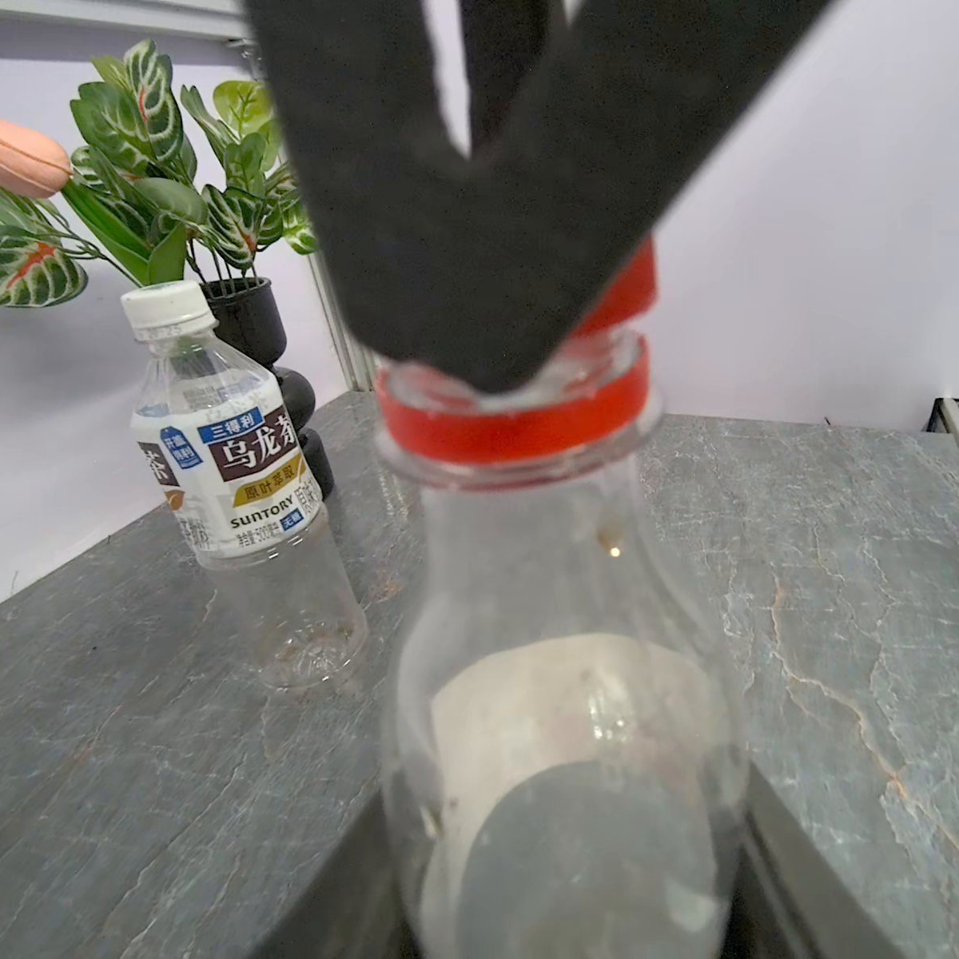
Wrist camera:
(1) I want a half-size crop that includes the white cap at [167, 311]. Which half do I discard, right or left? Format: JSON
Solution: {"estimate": "right"}
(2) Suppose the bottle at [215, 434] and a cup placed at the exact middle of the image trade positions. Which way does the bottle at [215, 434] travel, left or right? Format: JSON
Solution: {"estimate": "right"}
